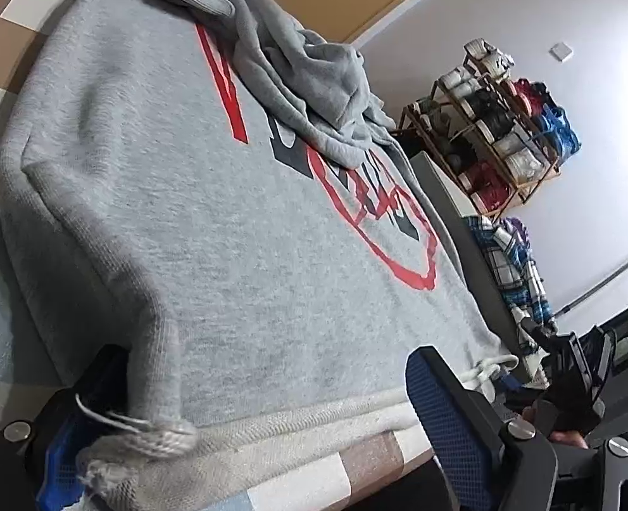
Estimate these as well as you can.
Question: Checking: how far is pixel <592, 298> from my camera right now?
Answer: 1218 mm

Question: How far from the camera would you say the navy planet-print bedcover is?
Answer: not visible

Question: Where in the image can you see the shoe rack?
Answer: <490, 132>

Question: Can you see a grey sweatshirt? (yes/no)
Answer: yes

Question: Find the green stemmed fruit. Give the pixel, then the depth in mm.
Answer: green stemmed fruit not visible

